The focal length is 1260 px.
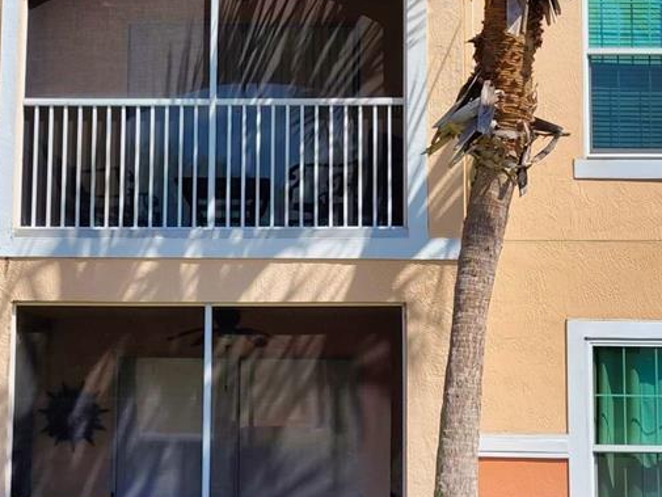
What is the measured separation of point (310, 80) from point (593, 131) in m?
2.69

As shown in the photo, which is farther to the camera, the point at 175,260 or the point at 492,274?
the point at 175,260

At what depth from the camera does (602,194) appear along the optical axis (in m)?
11.5

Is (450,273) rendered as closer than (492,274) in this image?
No

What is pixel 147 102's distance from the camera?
1134 cm

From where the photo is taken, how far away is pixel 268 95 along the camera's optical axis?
468 inches

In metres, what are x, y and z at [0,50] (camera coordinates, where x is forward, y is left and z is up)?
(11.30, 2.99, 1.79)

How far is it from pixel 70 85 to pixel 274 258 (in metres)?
2.65

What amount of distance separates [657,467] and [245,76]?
5.17 m

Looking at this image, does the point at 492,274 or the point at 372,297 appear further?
the point at 372,297

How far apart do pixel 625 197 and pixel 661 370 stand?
1.58 m

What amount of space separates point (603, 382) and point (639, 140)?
7.31ft

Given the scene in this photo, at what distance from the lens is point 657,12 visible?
11.6 meters

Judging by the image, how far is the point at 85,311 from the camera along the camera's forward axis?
38.6 ft

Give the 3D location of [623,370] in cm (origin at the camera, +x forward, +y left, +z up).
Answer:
(1139, -262, -109)

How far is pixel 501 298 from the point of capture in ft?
37.7

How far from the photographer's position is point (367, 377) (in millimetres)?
11793

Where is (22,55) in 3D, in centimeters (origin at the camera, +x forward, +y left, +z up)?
(1144, 282, 176)

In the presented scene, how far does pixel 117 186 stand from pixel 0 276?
1.30 m

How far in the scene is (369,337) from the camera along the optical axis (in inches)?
463

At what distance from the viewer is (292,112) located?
38.4 ft
